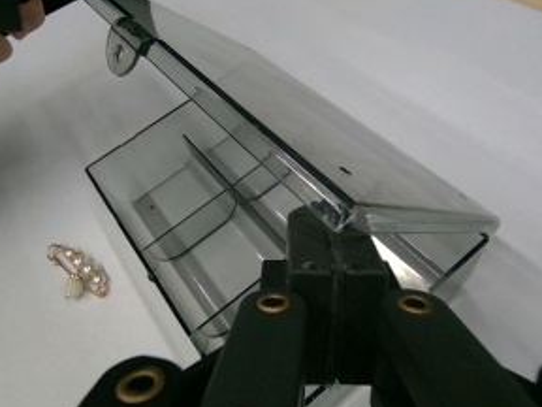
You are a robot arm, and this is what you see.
deeper of the point at 448,336 and the point at 448,85 = the point at 448,85
deeper of the point at 288,210 and the point at 413,396 = the point at 288,210
deeper of the point at 454,161 and the point at 477,59 = the point at 477,59
